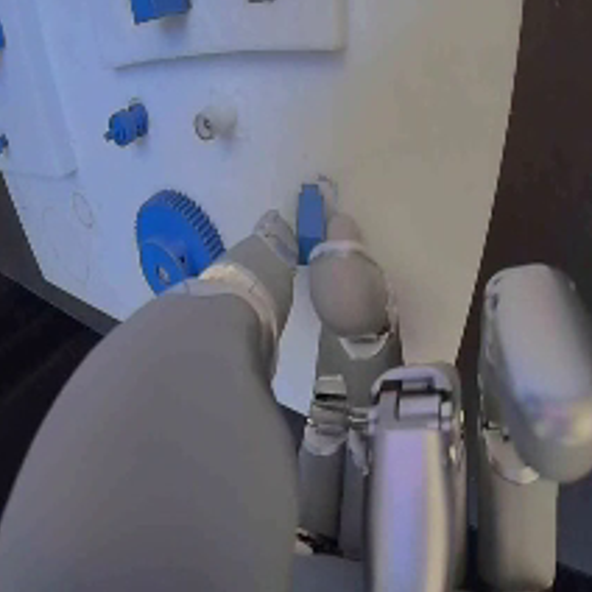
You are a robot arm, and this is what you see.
Under 5 centimetres from the camera, point (582, 196)?
A: Yes
B: No
B
So how far away from us is point (302, 113) in this picture?
A: 19.4 centimetres
B: 13.0 centimetres
C: 29.0 centimetres
B
How far back from the lens is point (216, 168)?
A: 50.2 centimetres
B: 28.3 centimetres
C: 88.8 centimetres
D: 16.0 centimetres
D
which of point (132, 297) and point (127, 23) does the camera see from farther away
A: point (127, 23)
B: point (132, 297)
B
What's the distance between point (127, 23) and point (582, 196)?
A: 11.7 centimetres
B: 17.4 centimetres
B
What is the distance between the camera and point (129, 46)?
A: 3.5 centimetres
B: 7.0 centimetres
C: 14.0 centimetres
C
